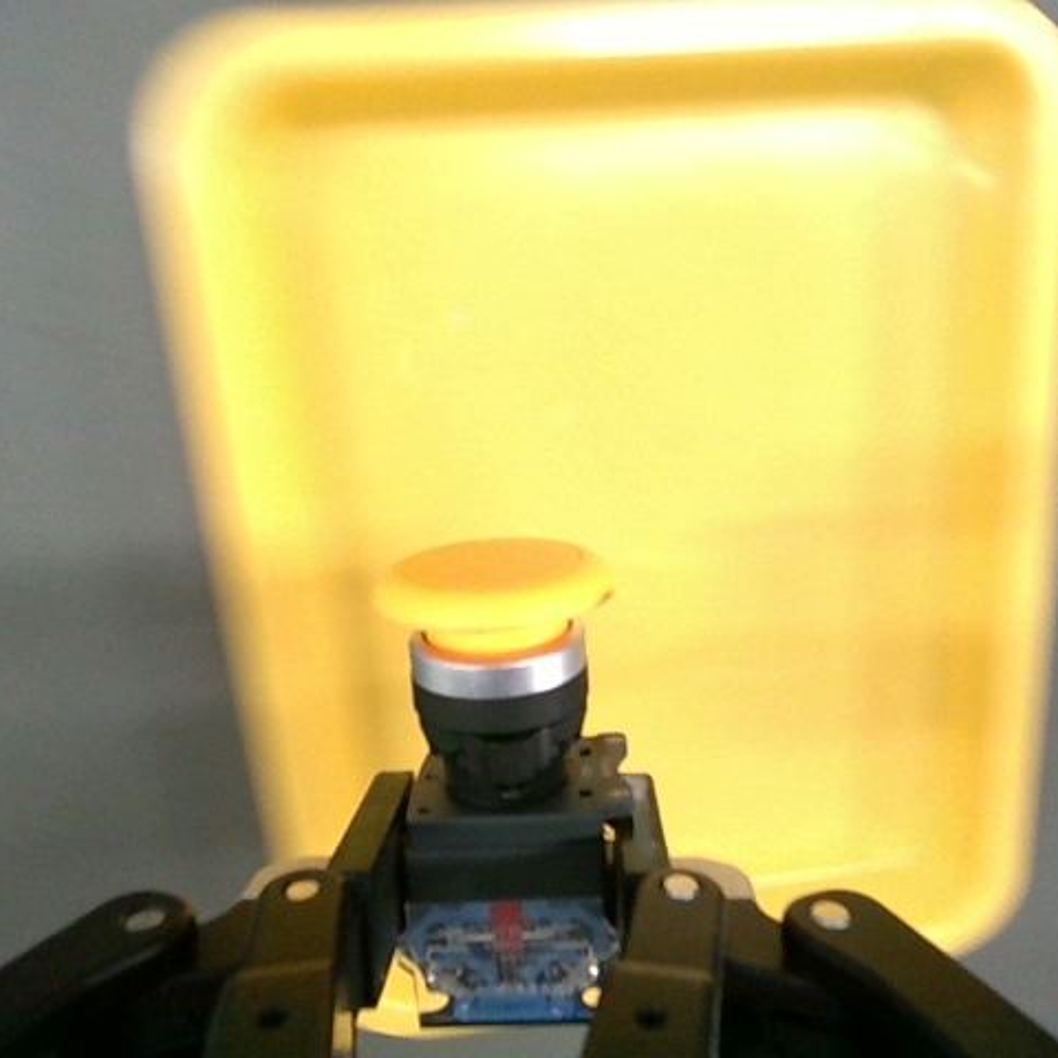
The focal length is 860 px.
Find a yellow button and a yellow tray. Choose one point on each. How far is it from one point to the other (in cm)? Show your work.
Yellow button: at (483, 600), depth ~ 14.0 cm
Yellow tray: at (679, 287), depth ~ 28.0 cm
Offset in the image plane ~ 10.6 cm
Depth offset = 28.0 - 14.0 = 14.0 cm
Straight-line distance = sqrt(offset in the image plane**2 + depth offset**2) = sqrt(10.6**2 + 14.0**2) = 17.6 cm
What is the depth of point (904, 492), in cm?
30.7
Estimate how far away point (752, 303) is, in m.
0.284
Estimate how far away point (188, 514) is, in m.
0.284
